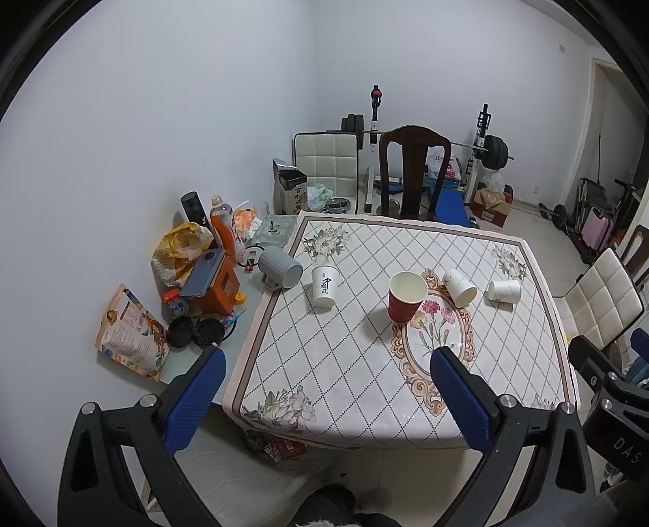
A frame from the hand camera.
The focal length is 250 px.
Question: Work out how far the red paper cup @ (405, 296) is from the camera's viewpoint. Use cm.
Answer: 50.9

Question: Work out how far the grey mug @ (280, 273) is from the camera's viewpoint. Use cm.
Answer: 62.0

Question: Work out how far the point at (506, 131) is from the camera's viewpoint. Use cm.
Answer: 167.1

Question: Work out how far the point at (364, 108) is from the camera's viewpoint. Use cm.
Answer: 190.0

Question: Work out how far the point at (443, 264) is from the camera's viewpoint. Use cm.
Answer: 69.5

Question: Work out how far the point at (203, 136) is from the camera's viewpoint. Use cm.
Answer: 64.0

